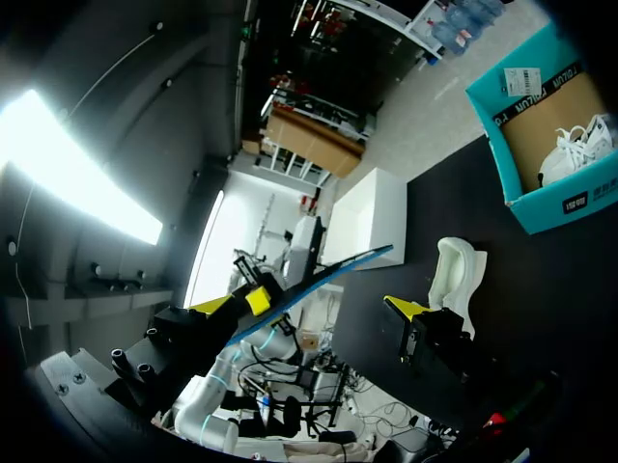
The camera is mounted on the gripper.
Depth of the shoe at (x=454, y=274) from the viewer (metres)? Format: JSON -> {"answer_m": 0.35}
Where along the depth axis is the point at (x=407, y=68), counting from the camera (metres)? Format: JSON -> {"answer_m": 2.33}
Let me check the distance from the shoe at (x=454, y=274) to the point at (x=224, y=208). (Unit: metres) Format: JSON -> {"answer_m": 5.32}
